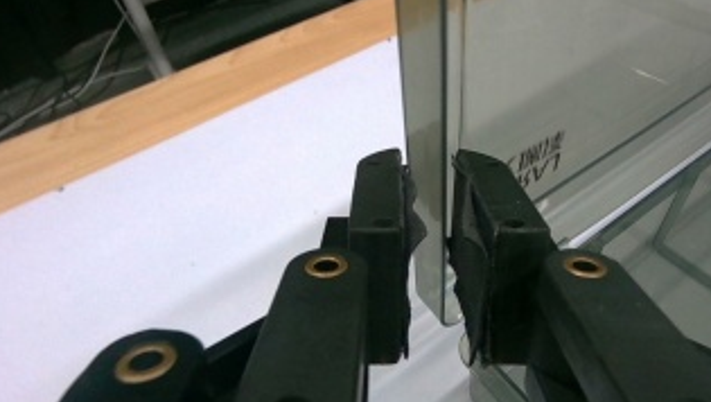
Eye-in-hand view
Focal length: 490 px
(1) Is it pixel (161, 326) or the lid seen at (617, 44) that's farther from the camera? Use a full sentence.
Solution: Checking pixel (161, 326) against the lid seen at (617, 44), the farther from the camera turns out to be pixel (161, 326).
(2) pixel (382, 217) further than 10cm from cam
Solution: no
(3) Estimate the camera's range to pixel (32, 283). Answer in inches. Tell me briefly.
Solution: The distance between the lens and pixel (32, 283) is 8.3in.
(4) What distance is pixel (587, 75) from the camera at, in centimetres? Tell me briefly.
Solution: The camera is separated from pixel (587, 75) by 14.0cm.
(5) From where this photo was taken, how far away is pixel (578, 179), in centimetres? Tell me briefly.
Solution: Pixel (578, 179) lies at roughly 17.1cm from the camera.
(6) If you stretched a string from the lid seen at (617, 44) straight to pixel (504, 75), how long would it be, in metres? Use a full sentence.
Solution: Between the lid seen at (617, 44) and pixel (504, 75), the distance is 0.054m.
